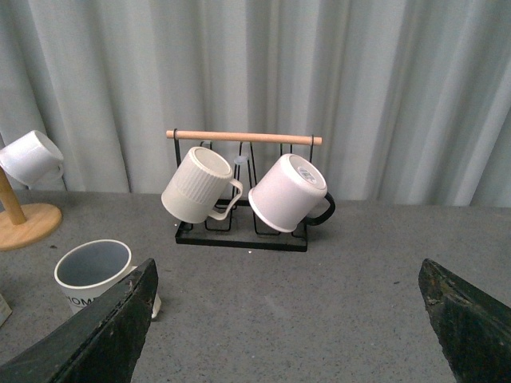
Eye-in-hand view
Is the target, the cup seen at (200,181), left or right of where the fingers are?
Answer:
left
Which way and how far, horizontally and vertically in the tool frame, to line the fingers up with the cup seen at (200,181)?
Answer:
9.0 cm left / 14.4 cm down
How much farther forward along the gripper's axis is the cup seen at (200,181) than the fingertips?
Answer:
33.4 cm
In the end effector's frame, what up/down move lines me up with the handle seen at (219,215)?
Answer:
22.3 cm down
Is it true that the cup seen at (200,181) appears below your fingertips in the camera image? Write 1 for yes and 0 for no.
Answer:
0
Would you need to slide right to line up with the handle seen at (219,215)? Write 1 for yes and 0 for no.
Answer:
0
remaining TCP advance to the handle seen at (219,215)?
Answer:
36.3 cm
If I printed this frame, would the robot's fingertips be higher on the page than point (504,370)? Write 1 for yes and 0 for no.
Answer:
1
